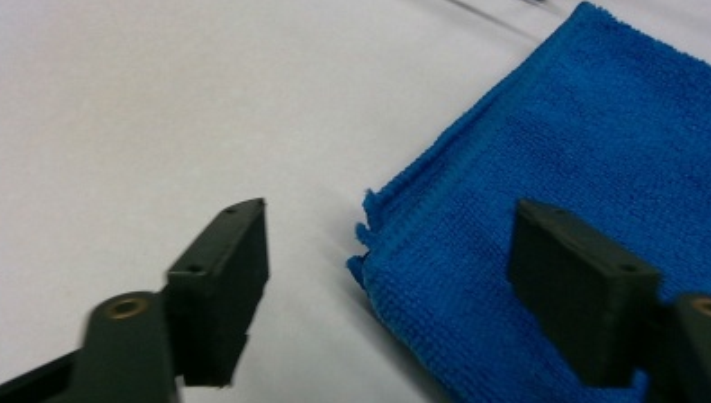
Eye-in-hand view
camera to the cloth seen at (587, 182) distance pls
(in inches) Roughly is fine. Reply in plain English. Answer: Relative to the camera, the cloth seen at (587, 182) sits at a depth of 5 in.
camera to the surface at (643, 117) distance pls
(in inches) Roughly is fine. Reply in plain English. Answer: Relative to the camera, the surface at (643, 117) sits at a depth of 6 in.
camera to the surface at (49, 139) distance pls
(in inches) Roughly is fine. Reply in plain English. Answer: Relative to the camera, the surface at (49, 139) sits at a depth of 6 in.
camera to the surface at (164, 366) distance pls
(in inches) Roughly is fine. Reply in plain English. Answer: Relative to the camera, the surface at (164, 366) sits at a depth of 2 in.
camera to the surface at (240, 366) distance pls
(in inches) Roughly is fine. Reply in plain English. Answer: Relative to the camera, the surface at (240, 366) sits at a depth of 5 in.
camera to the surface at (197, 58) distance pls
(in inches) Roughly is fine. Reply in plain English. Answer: Relative to the camera, the surface at (197, 58) sits at a depth of 7 in.
